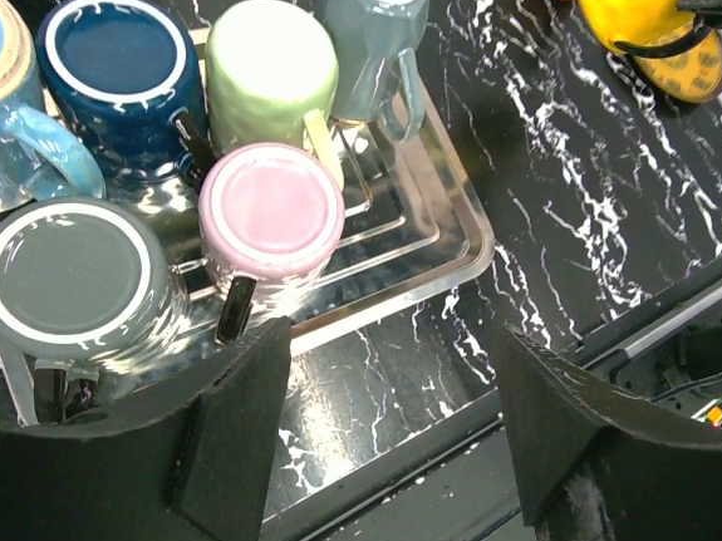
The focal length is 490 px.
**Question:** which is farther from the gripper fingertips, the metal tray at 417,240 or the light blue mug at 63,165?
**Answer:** The metal tray.

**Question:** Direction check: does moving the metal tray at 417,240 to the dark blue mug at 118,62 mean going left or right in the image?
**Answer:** Left.

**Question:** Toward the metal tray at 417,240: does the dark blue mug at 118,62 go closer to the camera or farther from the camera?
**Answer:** Farther.

